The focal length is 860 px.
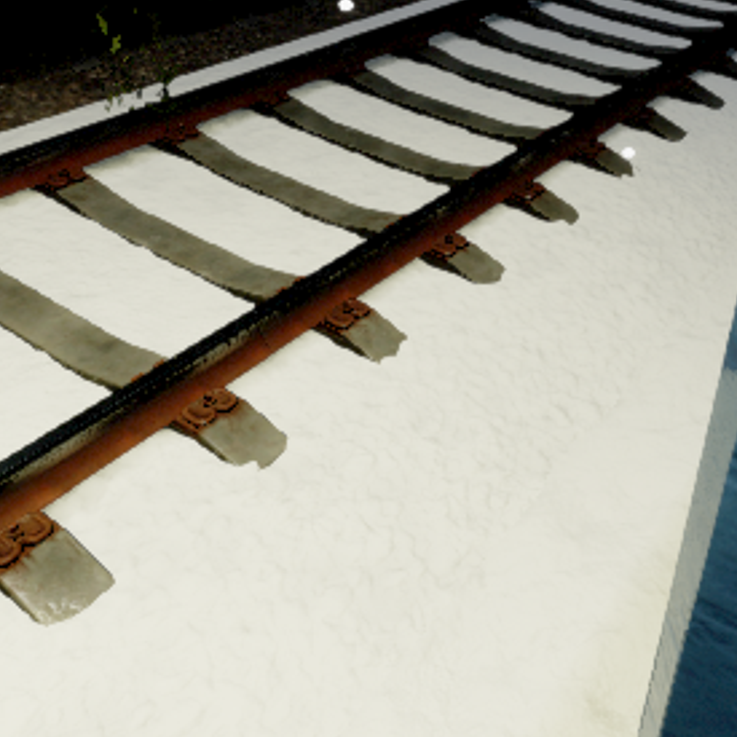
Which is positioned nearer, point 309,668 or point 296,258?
point 309,668

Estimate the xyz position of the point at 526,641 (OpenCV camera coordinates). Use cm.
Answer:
(56, 89, 299)

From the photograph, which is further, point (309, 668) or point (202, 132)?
point (202, 132)

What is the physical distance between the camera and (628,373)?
3.95 meters

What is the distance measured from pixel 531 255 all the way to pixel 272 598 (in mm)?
2283

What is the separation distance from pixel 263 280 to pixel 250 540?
1.53 m

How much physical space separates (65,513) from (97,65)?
463cm

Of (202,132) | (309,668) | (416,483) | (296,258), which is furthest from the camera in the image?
(202,132)

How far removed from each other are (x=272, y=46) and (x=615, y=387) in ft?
16.5

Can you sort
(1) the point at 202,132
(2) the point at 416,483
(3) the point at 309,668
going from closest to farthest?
1. (3) the point at 309,668
2. (2) the point at 416,483
3. (1) the point at 202,132

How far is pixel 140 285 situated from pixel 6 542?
163 cm

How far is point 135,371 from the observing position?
3.88 meters

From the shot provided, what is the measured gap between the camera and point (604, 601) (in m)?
3.08

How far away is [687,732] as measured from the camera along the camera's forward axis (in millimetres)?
1402

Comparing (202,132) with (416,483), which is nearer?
(416,483)

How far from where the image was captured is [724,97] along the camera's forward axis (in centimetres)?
620

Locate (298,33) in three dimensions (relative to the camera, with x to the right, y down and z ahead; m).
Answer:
(-0.60, -3.06, 7.73)

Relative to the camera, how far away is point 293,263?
4584 millimetres

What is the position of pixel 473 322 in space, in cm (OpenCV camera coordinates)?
(52, -23, 412)

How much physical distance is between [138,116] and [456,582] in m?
3.63

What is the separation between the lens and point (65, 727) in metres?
2.86

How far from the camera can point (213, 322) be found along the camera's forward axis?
423 centimetres

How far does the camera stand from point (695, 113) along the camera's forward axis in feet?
19.6
